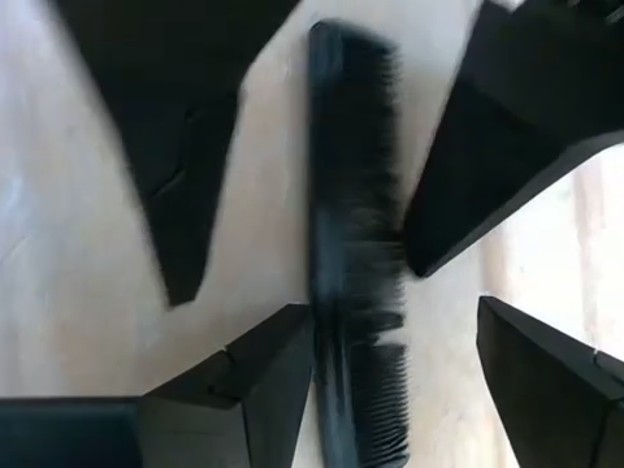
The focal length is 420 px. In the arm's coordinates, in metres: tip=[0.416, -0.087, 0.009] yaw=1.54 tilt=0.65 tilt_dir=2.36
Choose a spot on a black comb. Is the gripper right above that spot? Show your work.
Black comb: pixel (351, 260)
Going straight down, the gripper lands at: (381, 310)
Gap right in the image: about -0.009 m
Gap up in the image: about 0.014 m
Image right, in the arm's axes = (cos(yaw), sin(yaw)) = (cos(1.54), sin(1.54)) = (0.031, 1.000)
Image up, in the arm's axes = (-sin(yaw), cos(yaw)) = (-1.000, 0.031)
Move = gap right * image right + gap up * image up = -0.009 * (0.031, 1.000) + 0.014 * (-1.000, 0.031) = (-0.014, -0.009) m
Target = tip + move = (0.416, -0.087) + (-0.014, -0.009) = (0.402, -0.096) m
Length of the move = sqrt((-0.014)^2 + (-0.009)^2) = 0.017 m
Lined up (within 0.02 m)? 0.017 < 0.02, so yes
